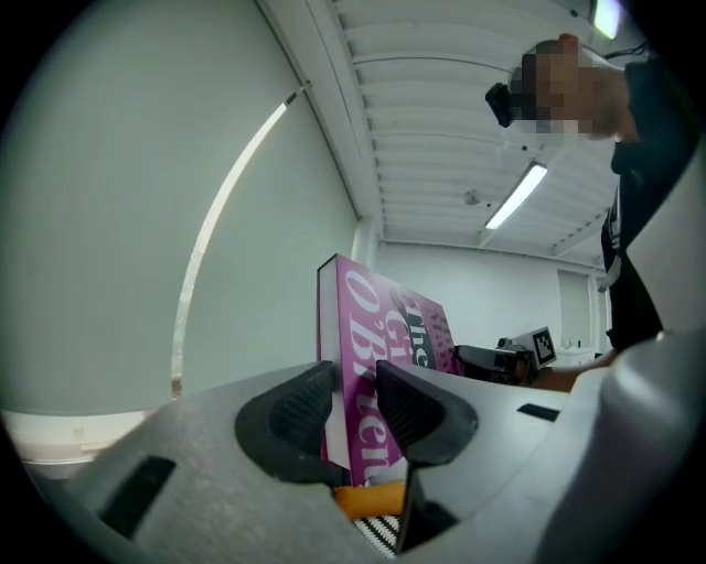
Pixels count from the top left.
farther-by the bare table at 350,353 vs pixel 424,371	not in this picture
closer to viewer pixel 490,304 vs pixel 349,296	pixel 349,296
